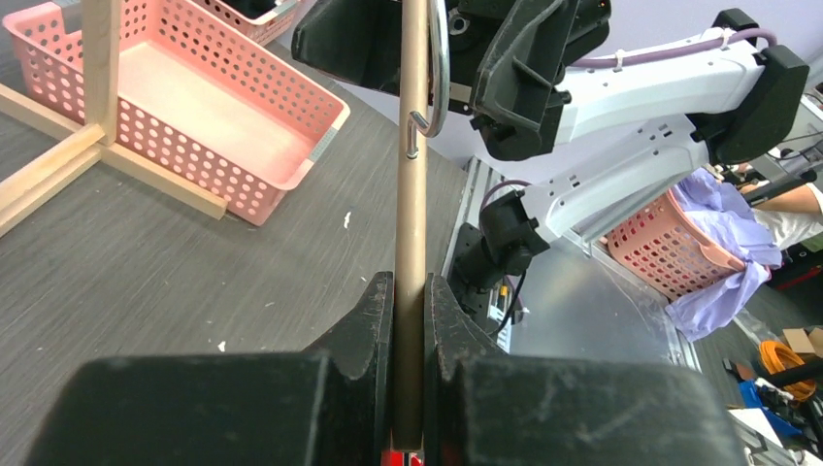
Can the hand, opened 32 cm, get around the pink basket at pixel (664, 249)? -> Yep
